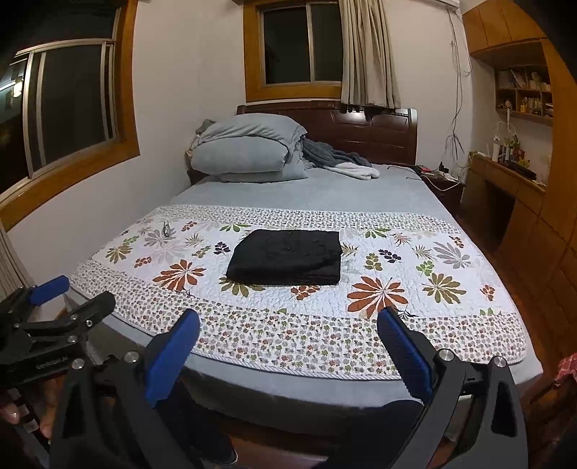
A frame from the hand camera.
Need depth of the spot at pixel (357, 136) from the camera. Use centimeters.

Roughly 184.5 centimeters.

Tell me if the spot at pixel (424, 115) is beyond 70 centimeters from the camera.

yep

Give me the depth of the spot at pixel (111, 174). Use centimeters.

Roughly 119.3 centimeters.

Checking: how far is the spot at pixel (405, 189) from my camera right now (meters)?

Around 1.275 meters.

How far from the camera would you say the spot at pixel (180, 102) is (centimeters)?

169.6 centimeters from the camera.

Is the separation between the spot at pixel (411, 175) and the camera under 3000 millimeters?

yep

